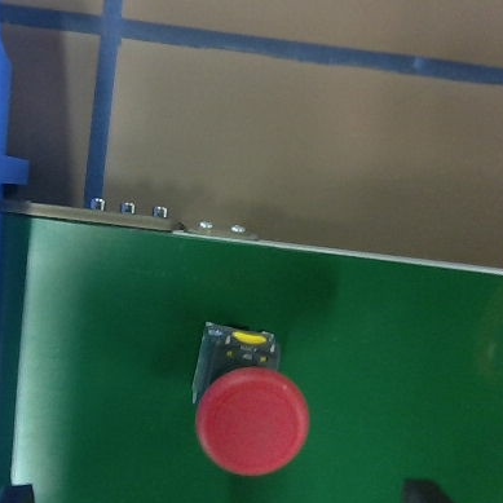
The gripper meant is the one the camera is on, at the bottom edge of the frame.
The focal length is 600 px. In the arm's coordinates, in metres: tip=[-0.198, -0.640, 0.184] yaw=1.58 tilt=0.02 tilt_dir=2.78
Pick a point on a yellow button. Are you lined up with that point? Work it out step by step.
Yellow button: pixel (247, 338)
Where the gripper would land: (198, 412)
Error right in the image ≈ 0.024 m
Error up in the image ≈ 0.022 m
Image right, in the arm's axes = (cos(yaw), sin(yaw)) = (cos(1.58), sin(1.58)) = (-0.009, 1.000)
Image up, in the arm's axes = (-sin(yaw), cos(yaw)) = (-1.000, -0.009)
Move = error right · image right + error up · image up = 0.024 · (-0.009, 1.000) + 0.022 · (-1.000, -0.009) = (-0.022, 0.024) m
New position = tip + move = (-0.198, -0.640) + (-0.022, 0.024) = (-0.220, -0.616) m
Distance to move = √((-0.022)² + 0.024²) = 0.033 m
Lined up (within 0.02 m)? 0.033 ≥ 0.02, so no
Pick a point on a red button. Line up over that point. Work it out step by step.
Red button: pixel (254, 414)
Where the gripper would land: (198, 412)
Error right in the image ≈ 0.021 m
Error up in the image ≈ 0.000 m
Image right, in the arm's axes = (cos(yaw), sin(yaw)) = (cos(1.58), sin(1.58)) = (-0.009, 1.000)
Image up, in the arm's axes = (-sin(yaw), cos(yaw)) = (-1.000, -0.009)
Move = error right · image right + error up · image up = 0.021 · (-0.009, 1.000) + 0.000 · (-1.000, -0.009) = (0.000, 0.021) m
New position = tip + move = (-0.198, -0.640) + (0.000, 0.021) = (-0.198, -0.619) m
Distance to move = √(0.000² + 0.021²) = 0.021 m
Lined up before moving (within 0.02 m)? 0.021 ≥ 0.02, so no
